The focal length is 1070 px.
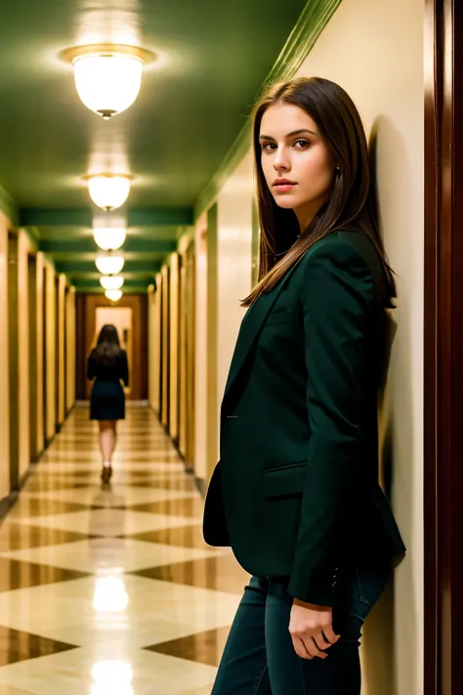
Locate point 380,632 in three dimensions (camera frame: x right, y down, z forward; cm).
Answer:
(39, 75, 281)

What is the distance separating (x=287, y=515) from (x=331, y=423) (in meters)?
0.24

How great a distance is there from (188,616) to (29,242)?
754cm

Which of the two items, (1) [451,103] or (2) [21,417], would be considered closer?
(1) [451,103]

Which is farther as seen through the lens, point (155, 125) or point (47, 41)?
point (155, 125)

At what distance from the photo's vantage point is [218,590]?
591cm

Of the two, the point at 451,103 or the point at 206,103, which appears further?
the point at 206,103

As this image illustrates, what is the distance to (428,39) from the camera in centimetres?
230

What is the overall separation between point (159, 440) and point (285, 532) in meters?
13.4

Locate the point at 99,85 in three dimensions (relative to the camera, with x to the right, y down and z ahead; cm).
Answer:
(-59, -117, 480)

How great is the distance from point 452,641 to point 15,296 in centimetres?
818

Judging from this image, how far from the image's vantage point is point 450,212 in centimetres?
218

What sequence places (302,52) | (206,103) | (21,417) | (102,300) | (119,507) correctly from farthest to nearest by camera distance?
(102,300) → (21,417) → (119,507) → (206,103) → (302,52)

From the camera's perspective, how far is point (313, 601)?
210 centimetres

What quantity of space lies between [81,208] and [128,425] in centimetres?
799

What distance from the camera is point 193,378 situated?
1106 cm

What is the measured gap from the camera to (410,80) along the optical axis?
8.28ft

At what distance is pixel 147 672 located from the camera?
444 centimetres

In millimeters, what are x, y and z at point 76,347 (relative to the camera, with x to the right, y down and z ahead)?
(-3823, 0, 26531)

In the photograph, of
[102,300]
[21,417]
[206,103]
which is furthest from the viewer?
[102,300]

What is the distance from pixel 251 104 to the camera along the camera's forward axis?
5906 mm

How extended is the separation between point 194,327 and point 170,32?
6.53 m

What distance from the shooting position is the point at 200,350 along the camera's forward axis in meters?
10.3
